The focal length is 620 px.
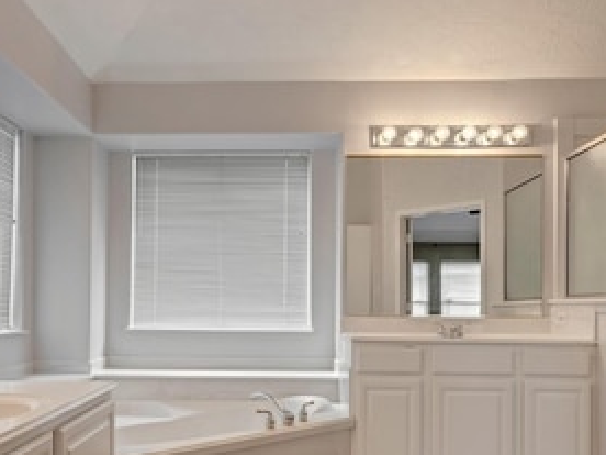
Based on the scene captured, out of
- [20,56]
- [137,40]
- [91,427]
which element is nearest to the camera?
[91,427]

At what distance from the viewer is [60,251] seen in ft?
12.6

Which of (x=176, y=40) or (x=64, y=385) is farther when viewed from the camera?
(x=176, y=40)

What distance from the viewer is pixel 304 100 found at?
3916 millimetres

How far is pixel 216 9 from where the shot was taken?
352 centimetres

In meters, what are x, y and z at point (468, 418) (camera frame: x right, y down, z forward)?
(0.84, 0.99, 3.22)

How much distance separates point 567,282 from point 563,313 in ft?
0.67

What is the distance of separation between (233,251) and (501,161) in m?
1.77

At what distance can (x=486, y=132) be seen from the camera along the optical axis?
3.93m

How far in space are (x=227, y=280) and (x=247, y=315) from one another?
0.27 meters

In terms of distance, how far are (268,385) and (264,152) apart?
1.57 metres

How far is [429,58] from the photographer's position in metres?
3.86

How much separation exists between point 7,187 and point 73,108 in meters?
0.65

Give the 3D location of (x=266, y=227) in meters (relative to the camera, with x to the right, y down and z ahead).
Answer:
(-0.26, 0.01, 4.22)

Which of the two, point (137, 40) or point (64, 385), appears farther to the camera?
point (137, 40)

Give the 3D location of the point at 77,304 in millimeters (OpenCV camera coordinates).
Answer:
(-1436, 492, 3787)

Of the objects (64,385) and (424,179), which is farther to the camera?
(424,179)

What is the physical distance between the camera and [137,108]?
386 cm

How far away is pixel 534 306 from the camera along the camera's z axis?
3.79 meters

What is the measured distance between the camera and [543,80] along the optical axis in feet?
13.0

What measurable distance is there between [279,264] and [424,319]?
1026 mm

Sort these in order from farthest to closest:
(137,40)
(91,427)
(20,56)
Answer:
(137,40) → (20,56) → (91,427)

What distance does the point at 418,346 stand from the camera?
3.25 metres
